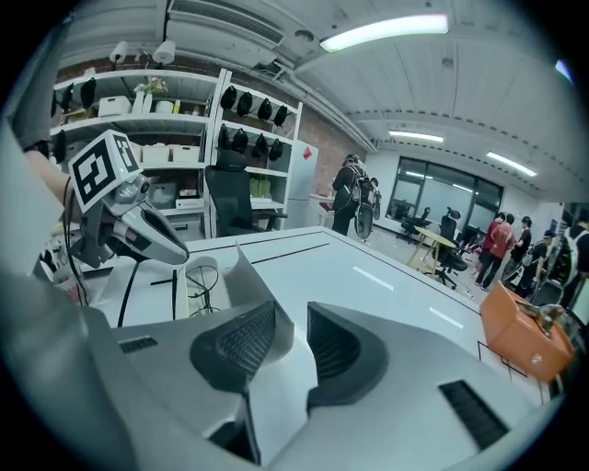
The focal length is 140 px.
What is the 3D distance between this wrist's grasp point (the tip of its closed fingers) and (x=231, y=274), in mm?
139

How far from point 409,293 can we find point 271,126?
2631 mm

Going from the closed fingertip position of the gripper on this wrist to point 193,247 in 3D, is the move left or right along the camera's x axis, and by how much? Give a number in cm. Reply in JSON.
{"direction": "left", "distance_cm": 20.4}

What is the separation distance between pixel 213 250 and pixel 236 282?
0.109 metres

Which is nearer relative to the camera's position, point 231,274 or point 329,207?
point 231,274

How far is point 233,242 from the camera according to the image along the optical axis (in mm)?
305

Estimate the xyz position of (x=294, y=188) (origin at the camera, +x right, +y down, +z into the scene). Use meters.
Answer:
(-0.012, -0.668, 1.971)

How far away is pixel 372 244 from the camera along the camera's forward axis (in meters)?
2.992

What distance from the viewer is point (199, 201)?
3.779 ft

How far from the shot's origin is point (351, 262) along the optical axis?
1.005 ft

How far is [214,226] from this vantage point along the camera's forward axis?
4.539 feet

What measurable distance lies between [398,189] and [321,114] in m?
3.435

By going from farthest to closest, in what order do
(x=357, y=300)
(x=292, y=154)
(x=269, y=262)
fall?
(x=292, y=154) > (x=269, y=262) > (x=357, y=300)

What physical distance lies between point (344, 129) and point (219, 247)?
4102 millimetres

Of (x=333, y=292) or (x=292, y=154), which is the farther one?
(x=292, y=154)

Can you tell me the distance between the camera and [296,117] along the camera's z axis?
1.464m

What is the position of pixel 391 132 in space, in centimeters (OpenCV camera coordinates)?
(227.3, -237.4, 243.8)

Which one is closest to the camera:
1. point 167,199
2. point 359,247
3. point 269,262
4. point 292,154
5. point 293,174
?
point 269,262

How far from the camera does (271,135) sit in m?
1.387

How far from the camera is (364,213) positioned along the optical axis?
1.737 metres

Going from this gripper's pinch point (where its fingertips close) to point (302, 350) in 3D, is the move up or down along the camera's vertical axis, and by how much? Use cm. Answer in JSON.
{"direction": "down", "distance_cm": 6.8}

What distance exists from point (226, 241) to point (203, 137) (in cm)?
188.3

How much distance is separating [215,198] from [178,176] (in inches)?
45.32

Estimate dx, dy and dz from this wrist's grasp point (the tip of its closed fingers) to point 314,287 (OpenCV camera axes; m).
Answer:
(0.038, 0.034, 0.108)

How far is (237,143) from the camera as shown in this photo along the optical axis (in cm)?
116.1

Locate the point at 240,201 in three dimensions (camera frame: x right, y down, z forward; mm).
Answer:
(-471, -276, 1143)

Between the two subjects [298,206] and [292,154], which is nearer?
[292,154]
